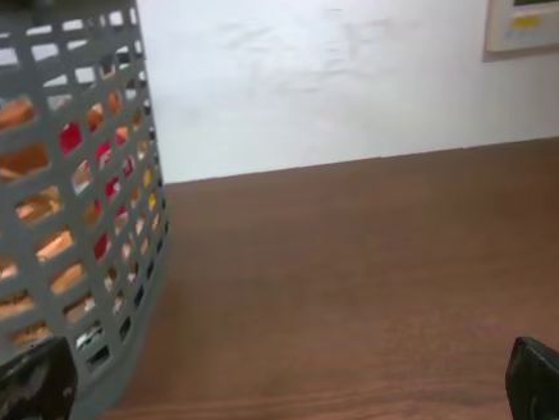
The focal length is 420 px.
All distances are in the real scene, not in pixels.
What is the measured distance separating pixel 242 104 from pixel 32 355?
0.532 meters

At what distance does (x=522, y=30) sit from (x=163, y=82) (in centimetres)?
49.3

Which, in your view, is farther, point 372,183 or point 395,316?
point 372,183

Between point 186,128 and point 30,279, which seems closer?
point 30,279

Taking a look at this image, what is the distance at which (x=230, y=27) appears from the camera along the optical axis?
0.532 metres

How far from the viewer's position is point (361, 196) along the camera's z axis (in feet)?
1.729

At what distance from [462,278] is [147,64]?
1.501 ft

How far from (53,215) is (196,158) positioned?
0.410m

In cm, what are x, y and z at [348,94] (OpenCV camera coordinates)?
(9.8, -16.4, 58.3)

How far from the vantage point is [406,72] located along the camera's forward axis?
1.880 feet

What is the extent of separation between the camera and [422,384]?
280 millimetres

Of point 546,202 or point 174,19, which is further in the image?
point 174,19

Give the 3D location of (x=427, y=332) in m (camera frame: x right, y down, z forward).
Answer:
(0.116, 0.095, 0.319)

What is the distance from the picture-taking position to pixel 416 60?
567 mm

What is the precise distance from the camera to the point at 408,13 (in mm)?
536

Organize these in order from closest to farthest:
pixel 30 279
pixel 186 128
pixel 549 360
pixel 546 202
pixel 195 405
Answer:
pixel 549 360 < pixel 30 279 < pixel 195 405 < pixel 546 202 < pixel 186 128

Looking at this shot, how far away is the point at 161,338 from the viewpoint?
1.134ft

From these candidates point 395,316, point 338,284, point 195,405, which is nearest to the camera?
point 195,405

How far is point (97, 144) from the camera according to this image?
25.2cm

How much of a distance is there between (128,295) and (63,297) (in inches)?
2.94

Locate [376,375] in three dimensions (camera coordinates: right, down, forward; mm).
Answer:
(69, 117, 290)

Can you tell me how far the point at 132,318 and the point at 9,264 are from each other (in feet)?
0.373

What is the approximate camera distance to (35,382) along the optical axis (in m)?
0.075
